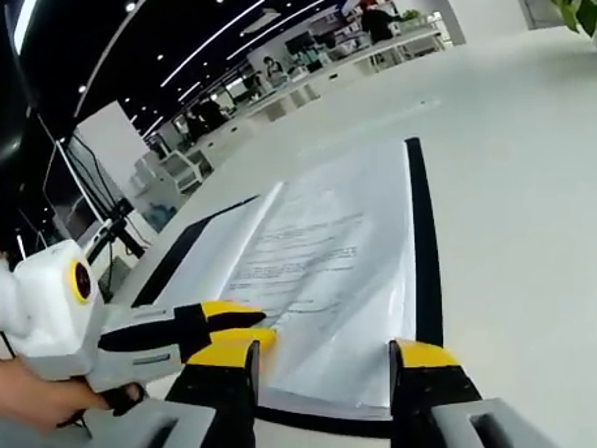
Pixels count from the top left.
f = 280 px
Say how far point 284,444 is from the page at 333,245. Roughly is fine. Estimated: 16 cm.
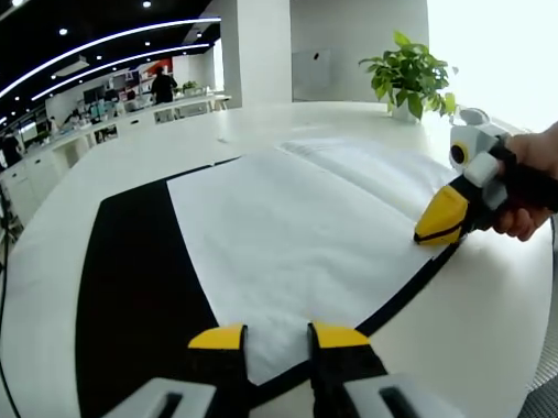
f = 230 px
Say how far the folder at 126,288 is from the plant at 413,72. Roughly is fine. Estimated: 95 cm.
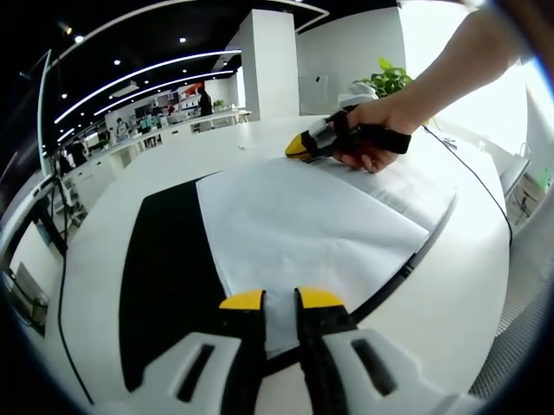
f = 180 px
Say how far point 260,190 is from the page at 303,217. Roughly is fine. Estimated: 8 cm.
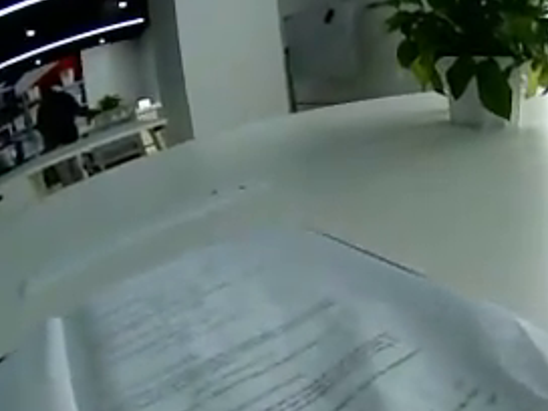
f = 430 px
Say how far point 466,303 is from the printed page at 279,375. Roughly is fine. Estimated: 9 cm.
